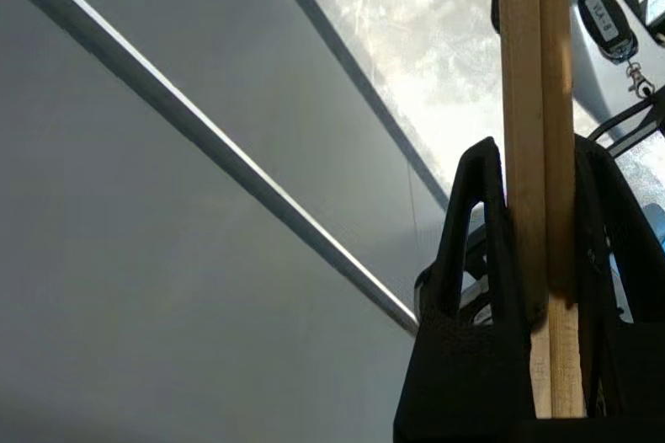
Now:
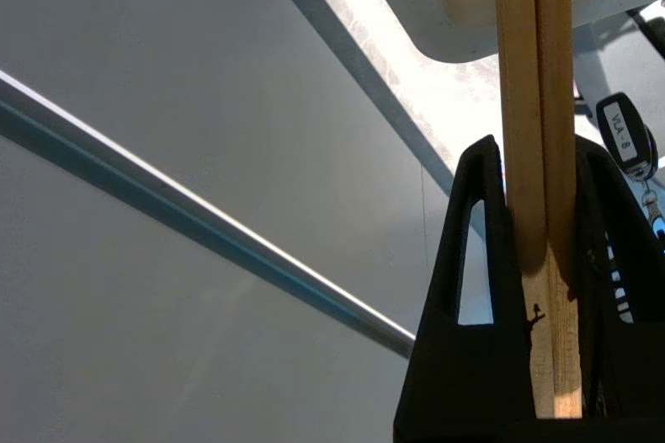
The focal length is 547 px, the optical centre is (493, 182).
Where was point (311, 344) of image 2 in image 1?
[309, 279]
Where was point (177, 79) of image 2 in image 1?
[181, 13]
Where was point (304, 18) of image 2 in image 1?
[295, 4]
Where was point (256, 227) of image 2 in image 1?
[254, 160]
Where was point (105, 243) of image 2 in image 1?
[115, 125]
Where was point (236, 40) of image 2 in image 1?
[234, 1]
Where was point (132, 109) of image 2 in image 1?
[141, 23]
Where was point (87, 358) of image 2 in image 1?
[96, 216]
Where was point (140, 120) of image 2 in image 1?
[148, 35]
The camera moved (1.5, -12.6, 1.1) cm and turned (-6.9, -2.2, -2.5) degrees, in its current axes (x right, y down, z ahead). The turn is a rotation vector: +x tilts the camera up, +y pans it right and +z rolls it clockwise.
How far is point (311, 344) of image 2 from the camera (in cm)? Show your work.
In image 1: (309, 279)
Lens distortion: small
Corrected for the turn = (309, 279) rotated by (6.9, 2.2, 2.5) degrees = (332, 204)
Parallax in y = 204 − 344 = -140 px
Pixels from centre = 204 − 182 = 22 px
Depth = (focal length × move down − pixels from centre × move ahead) / parallax = (547 × (-12.6) − 22 × 1.1) / (-140) = (-6892.2 − 24.2) / (-140) = -6916.4 / (-140) = 49.4 cm
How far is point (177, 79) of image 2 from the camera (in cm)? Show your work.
In image 1: (181, 13)
Lens distortion: small
Corrected for the turn = (181, 13) rotated by (6.9, 2.2, 2.5) degrees = (204, -71)
Parallax in y = -71 − 79 = -150 px
Pixels from centre = -71 − 182 = -253 px
Depth = (focal length × move down − pixels from centre × move ahead) / parallax = (547 × (-12.6) − (-253) × 1.1) / (-150) = (-6892.2 − (-278.3)) / (-150) = -6613.9 / (-150) = 44.1 cm
